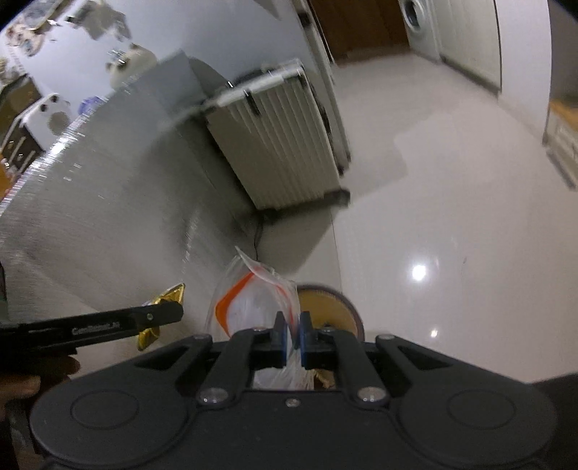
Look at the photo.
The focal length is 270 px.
The straight-line distance between the bench at <108, 188> and point <400, 76> is 210.2cm.
The bench at <108, 188> is at a depth of 37.9cm.
Out of point <400, 76> and point <418, 182>, closest to the camera is point <418, 182>.
In this image, the depth of point <404, 91> is roughly 146.3cm.
Judging by eye, point <395, 172> is 102.3cm from the camera.
Measured from the camera, point <471, 112> sits behind point <96, 227> by 76.9cm.
Point <428, 99> sits 130.7cm from the camera.
The segment joining point <395, 172> and point <96, 227> has a length of 103.9cm.
